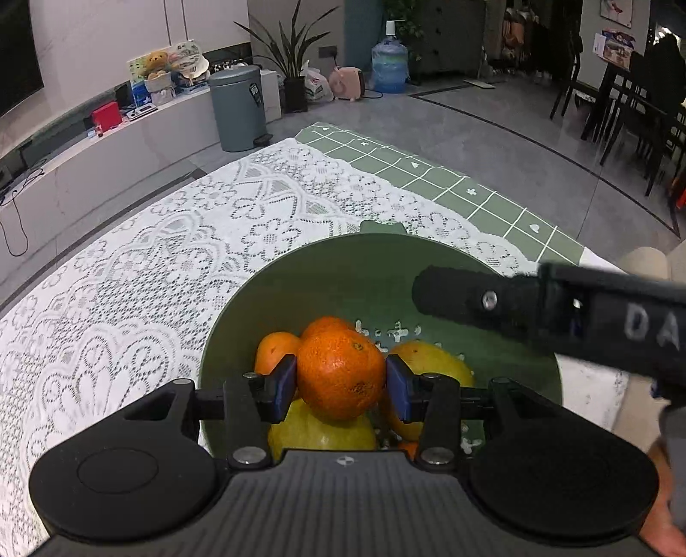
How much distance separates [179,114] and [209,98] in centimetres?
16.8

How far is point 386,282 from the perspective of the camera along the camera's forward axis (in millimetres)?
234

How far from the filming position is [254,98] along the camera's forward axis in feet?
4.077

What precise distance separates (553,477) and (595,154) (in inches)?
100.46

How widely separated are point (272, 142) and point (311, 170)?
1198mm

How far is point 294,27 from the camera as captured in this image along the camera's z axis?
1.309 metres

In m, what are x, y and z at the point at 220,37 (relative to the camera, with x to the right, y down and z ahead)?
(-0.693, -1.397, 1.285)

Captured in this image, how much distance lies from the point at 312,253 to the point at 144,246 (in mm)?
263

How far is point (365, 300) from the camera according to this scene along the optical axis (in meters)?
0.243

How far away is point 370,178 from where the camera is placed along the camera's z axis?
416 mm

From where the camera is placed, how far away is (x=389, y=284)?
23.5cm

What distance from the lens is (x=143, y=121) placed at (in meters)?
1.111

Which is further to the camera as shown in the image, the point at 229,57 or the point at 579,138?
the point at 579,138

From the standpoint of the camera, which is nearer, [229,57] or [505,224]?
[505,224]

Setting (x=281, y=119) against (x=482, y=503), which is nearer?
(x=482, y=503)

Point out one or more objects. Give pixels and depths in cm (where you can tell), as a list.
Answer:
- water jug (389, 64)
- green colander bowl (326, 274): 22.1 cm
- white lace cloth (172, 240)
- grey bin (238, 107): 123.3 cm
- orange mandarin (341, 373): 12.8 cm
- plant (292, 56): 149.1 cm

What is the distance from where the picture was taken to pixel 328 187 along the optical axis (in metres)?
0.405

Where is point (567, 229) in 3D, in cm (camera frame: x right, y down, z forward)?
(88.5, -22.8, 103.0)
